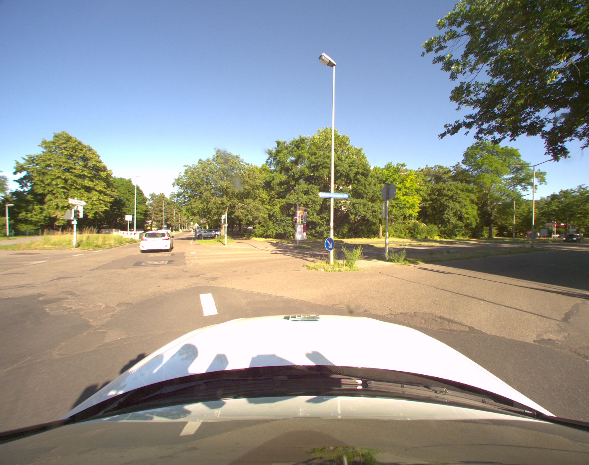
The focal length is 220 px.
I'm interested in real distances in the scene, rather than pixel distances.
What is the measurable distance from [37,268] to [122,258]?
115 inches

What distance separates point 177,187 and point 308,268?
72.3 ft

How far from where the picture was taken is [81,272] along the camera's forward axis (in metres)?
7.59

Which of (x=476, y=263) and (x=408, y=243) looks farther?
(x=408, y=243)

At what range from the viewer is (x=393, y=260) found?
1132cm

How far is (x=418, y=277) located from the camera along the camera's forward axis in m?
7.64

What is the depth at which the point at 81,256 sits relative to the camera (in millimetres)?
12130

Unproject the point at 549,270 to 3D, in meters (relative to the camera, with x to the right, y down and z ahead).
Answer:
(11.50, 1.78, 10.11)

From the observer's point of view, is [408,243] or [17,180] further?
[17,180]

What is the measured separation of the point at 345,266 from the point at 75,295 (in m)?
8.16

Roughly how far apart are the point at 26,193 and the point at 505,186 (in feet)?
284

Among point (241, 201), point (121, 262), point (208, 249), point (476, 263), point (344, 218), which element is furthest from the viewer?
point (344, 218)

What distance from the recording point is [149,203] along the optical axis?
2678 inches

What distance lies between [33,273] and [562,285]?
57.2 feet

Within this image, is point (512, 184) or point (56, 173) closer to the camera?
point (56, 173)

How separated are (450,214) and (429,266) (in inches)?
1717

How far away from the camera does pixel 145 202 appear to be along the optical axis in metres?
61.4

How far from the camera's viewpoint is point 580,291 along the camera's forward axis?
6484mm

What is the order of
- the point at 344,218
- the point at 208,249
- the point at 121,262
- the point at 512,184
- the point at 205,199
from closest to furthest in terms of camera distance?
1. the point at 121,262
2. the point at 208,249
3. the point at 205,199
4. the point at 344,218
5. the point at 512,184

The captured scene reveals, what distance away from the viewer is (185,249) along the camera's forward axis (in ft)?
56.9

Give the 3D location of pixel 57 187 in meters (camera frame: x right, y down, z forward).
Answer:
(-40.91, -7.29, 37.35)

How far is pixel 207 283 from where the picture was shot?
6.23 m

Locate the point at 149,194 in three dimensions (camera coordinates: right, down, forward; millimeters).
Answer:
(-47603, -11640, 70422)
